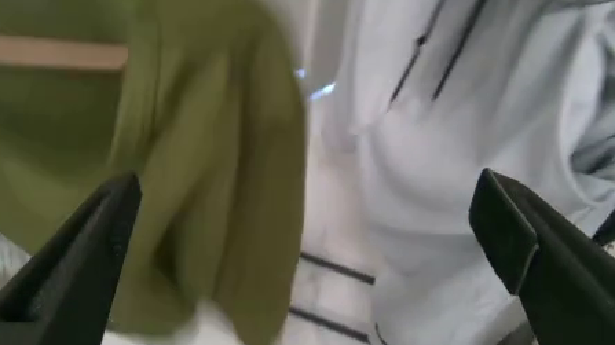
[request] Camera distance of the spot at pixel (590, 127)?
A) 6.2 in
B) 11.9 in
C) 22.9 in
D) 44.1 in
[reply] B)
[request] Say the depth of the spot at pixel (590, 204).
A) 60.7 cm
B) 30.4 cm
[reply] B)
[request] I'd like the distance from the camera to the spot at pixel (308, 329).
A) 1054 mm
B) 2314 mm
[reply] A)
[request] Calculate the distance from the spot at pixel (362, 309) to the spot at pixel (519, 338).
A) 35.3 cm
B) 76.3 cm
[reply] A)
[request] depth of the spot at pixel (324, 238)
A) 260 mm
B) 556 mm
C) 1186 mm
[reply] C)
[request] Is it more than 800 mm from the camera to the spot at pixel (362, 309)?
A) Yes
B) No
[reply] A)
